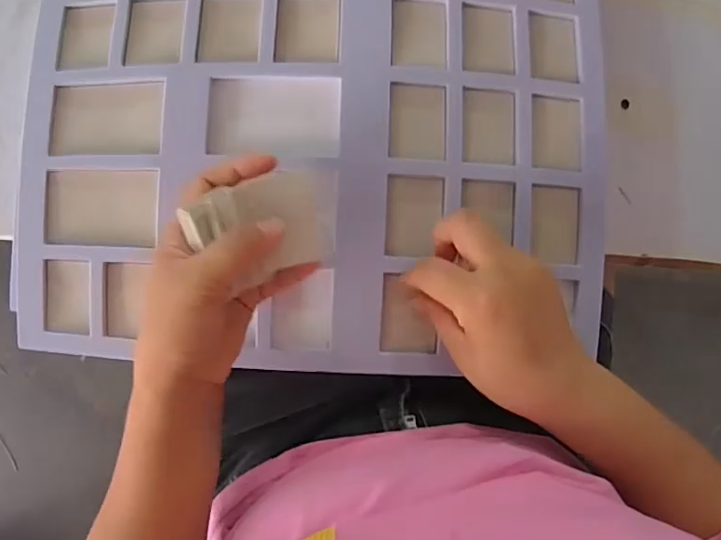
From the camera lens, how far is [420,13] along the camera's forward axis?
375mm

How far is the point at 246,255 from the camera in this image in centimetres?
30.4

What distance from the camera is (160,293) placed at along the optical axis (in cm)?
29.9

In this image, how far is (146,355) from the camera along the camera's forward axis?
295 mm

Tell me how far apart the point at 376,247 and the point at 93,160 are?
8.18 inches

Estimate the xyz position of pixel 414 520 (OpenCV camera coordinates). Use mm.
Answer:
(27, 122, 261)

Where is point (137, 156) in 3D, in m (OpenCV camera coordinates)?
(-0.153, -0.079, 0.369)

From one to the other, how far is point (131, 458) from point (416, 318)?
20.6cm

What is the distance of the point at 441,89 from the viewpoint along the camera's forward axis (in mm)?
377

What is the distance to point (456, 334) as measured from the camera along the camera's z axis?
0.331 m

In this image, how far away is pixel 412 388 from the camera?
0.416m

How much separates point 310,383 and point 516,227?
0.193m

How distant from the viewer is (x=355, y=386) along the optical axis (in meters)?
0.432

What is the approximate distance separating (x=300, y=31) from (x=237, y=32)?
44 mm

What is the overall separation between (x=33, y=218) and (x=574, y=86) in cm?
40.6

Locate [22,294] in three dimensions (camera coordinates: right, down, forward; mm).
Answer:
(-250, 18, 372)

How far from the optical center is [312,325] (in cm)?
38.6

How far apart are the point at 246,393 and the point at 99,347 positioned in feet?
0.409
